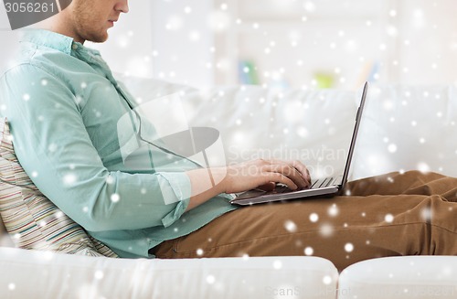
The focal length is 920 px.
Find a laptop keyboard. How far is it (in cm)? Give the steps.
Pixel: (286, 189)
Opposite edges: (237, 197), (340, 180)
Size in pixels = √((340 - 237)² + (197 - 180)²) = 104 px
Physical size ≈ 21.0 cm
Depth = focal length × physical size / size in pixels = 920 × 21.0 / 104 = 185.8 cm
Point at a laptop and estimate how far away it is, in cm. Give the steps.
Pixel: (316, 185)
Opposite edges: (241, 205), (367, 88)
Size in pixels = √((367 - 241)² + (205 - 88)²) = 172 px
Physical size ≈ 32.3 cm
Depth = focal length × physical size / size in pixels = 920 × 32.3 / 172 = 172.8 cm
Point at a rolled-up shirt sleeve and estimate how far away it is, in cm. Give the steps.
Pixel: (175, 194)
Opposite edges: (171, 224), (175, 173)
Size in pixels = √((175 - 171)² + (224 - 173)²) = 51 px
Physical size ≈ 9.3 cm
Depth = focal length × physical size / size in pixels = 920 × 9.3 / 51 = 167.8 cm
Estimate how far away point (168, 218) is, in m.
1.674
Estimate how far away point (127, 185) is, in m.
1.643
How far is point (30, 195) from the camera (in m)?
1.670
